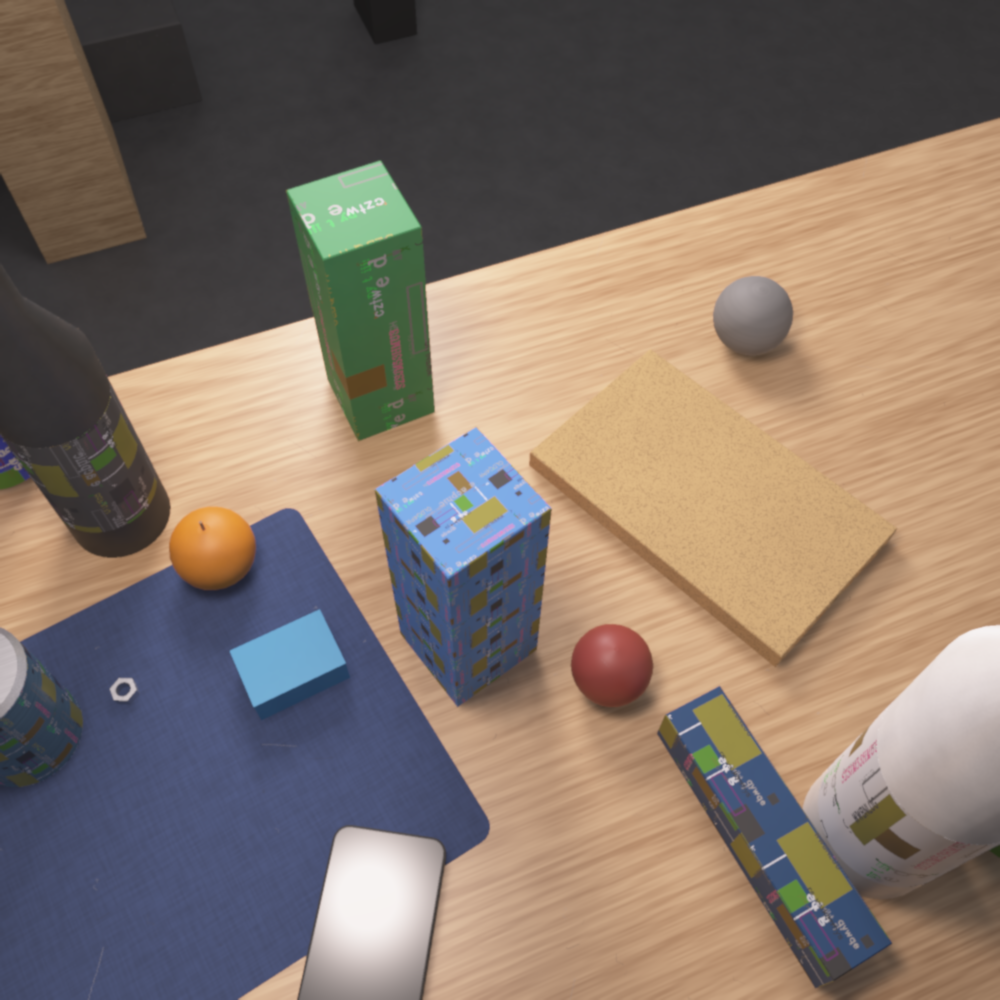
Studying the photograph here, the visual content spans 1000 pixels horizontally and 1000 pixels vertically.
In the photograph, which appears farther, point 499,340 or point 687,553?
point 499,340

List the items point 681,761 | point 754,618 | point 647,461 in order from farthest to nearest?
1. point 647,461
2. point 754,618
3. point 681,761

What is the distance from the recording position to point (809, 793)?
688mm

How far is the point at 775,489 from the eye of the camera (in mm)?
797

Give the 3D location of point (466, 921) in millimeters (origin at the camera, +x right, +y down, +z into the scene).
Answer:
(-21, 267, 653)

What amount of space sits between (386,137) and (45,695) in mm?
1928

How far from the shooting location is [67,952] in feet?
2.103

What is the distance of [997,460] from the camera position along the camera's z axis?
83.7 centimetres

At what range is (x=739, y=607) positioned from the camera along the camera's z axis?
745 millimetres

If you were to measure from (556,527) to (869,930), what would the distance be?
1.141ft

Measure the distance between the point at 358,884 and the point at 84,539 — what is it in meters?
0.324

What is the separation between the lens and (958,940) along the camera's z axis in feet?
2.135

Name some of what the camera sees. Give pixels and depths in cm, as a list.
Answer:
- ball [753, 315]: 83.8 cm

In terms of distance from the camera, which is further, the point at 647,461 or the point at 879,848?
the point at 647,461

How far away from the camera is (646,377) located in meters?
0.851

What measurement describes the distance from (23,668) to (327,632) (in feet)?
0.639

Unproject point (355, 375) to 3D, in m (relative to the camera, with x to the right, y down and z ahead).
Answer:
(-0.108, -0.093, 0.769)

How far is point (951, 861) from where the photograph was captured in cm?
56.4
